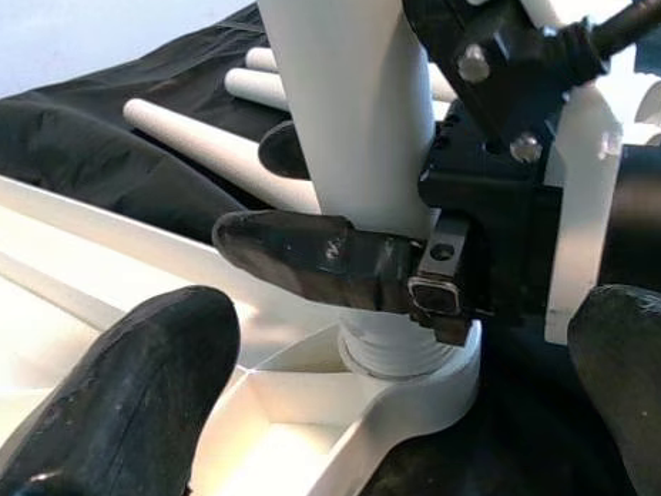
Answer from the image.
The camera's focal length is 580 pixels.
Input: Depth to the surface at (195, 134), please.
Output: Around 0.401m.
Input: Along the viewing direction, how far away is the surface at (328, 33)?
Output: The depth is 0.134m.
Input: Could you work out the distance between the surface at (201, 204) and the surface at (457, 238)?
Output: 0.223m
Input: what depth is the surface at (111, 77) at
Output: 0.580m.
Input: What's the depth of the surface at (201, 204) in this frame?
Output: Approximately 0.338m.
Input: What's the distance to the surface at (475, 50) from the camera position?
Output: Estimated at 0.107m.
Input: Measure how far the surface at (195, 134) and the surface at (328, 33) are from each other.
Output: Close to 0.284m.
Input: I'd like the distance from the camera to the surface at (252, 322).
Output: The camera is 0.250m from the surface at (252, 322).
